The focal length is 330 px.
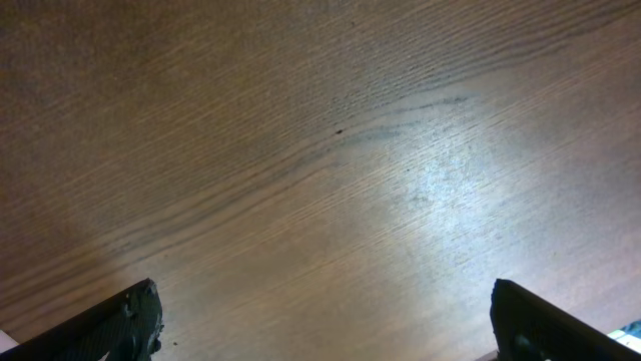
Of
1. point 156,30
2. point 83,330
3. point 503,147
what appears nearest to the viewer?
point 83,330

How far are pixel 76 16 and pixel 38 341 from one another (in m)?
0.16

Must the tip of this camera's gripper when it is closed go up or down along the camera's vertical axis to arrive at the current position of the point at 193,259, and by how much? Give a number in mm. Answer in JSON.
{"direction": "down", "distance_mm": 21}

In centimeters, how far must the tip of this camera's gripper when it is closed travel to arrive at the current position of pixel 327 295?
18.5

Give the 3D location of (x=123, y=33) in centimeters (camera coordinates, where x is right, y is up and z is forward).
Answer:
(-9.8, 7.3, 16.2)

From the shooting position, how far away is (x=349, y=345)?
0.993ft

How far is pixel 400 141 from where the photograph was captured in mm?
222

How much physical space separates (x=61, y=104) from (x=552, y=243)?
39.3cm

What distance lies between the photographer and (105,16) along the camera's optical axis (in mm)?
158

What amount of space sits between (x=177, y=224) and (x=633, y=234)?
1.392ft

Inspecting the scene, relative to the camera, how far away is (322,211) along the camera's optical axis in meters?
0.23

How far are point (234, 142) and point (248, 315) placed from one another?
14.5 cm

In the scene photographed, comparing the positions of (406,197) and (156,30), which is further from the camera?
(406,197)

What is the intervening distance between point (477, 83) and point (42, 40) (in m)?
0.25

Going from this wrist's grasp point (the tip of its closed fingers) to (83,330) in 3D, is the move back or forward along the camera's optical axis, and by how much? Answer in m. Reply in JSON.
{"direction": "back", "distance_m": 0.029}

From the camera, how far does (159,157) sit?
192 mm

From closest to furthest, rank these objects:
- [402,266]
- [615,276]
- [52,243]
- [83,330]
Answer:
[83,330]
[52,243]
[402,266]
[615,276]

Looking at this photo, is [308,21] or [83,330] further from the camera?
[308,21]

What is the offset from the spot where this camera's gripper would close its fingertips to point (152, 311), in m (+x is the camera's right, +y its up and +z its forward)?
(-0.046, -0.002, -0.004)

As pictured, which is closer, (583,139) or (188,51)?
(188,51)

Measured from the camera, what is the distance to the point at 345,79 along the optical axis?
19.7 centimetres

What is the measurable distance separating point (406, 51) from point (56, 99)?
196 millimetres

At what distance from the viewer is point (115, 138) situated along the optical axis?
0.18m

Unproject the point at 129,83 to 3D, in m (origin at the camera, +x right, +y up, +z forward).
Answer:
(-0.101, 0.051, 0.173)

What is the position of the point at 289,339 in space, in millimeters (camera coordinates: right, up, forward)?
(-24, -140, 283)

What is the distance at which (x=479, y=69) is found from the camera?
21.3 cm

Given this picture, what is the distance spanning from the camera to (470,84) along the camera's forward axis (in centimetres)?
21.6
